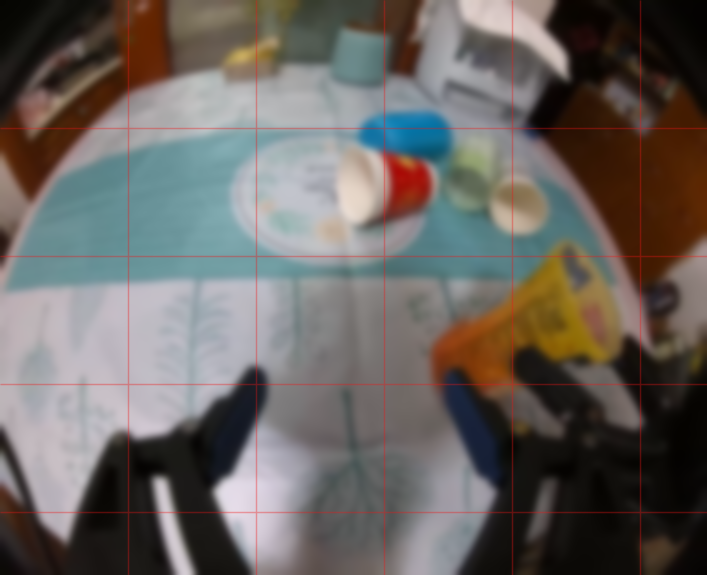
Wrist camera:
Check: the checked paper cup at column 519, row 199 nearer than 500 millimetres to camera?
Yep.
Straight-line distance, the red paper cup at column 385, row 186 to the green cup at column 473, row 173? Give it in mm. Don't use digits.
One hundred fourteen millimetres.
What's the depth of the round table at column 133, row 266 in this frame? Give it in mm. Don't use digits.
One hundred eighty-five millimetres.
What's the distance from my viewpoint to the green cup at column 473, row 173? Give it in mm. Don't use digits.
Two hundred thirty-five millimetres.
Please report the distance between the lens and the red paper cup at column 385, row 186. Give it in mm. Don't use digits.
One hundred ninety-five millimetres.
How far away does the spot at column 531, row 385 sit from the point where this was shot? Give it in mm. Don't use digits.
Ninety-nine millimetres.
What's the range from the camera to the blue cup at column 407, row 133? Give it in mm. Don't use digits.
Two hundred fifty-two millimetres.
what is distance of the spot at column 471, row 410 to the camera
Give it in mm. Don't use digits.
Eighty-two millimetres.
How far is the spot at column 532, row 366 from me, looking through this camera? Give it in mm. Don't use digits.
Ninety-eight millimetres.
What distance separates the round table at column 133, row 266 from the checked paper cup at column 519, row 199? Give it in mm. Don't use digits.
Four hundred one millimetres.
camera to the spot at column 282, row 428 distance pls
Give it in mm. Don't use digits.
One hundred fifty-nine millimetres.
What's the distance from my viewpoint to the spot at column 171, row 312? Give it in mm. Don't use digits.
One hundred seventy-six millimetres.
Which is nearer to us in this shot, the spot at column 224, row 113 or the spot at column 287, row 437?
The spot at column 287, row 437.
